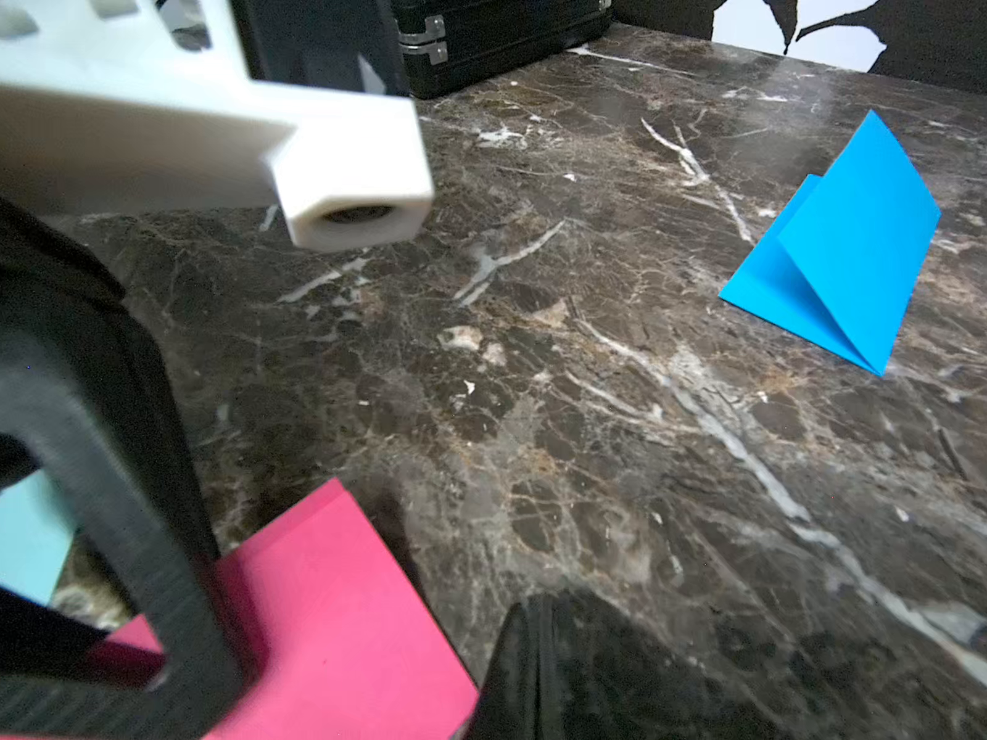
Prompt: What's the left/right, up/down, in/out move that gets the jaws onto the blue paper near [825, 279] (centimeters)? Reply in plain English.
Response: About 10.0cm to the right, 5.3cm up and 8.1cm forward.

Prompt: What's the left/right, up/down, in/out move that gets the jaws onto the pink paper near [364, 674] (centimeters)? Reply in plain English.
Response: About 3.6cm to the left, 0.3cm down and 1.0cm back.

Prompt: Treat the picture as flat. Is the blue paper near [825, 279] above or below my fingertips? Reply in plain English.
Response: In the picture, the blue paper near [825, 279] is above the fingertips.

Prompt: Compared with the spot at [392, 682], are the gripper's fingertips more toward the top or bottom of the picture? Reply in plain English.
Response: The gripper's fingertips are closer to the top edge than the spot at [392, 682].

